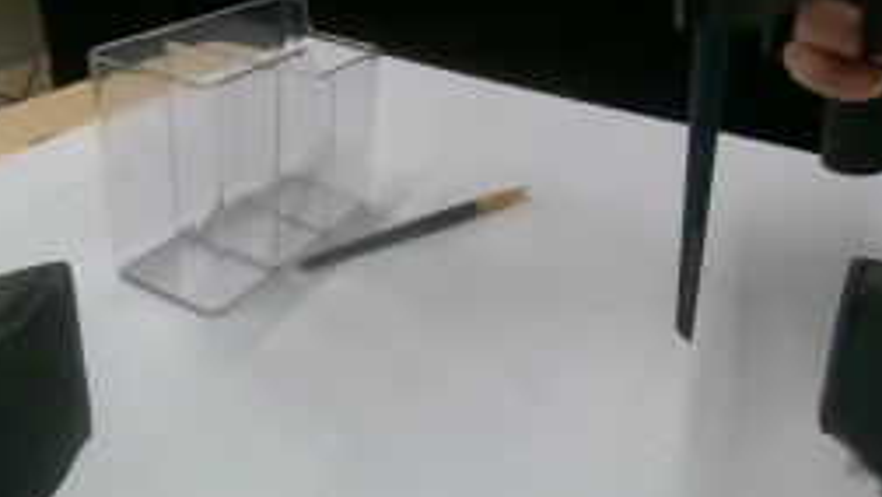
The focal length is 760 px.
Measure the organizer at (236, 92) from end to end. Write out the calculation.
Actual span ≈ 12.5 cm
Opposite edges: (226, 10), (263, 281)
Span in pixels = √((263 − 226)² + (281 − 10)²) = 274 px
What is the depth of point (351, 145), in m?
0.367
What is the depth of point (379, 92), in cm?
55.1
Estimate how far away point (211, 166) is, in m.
0.281
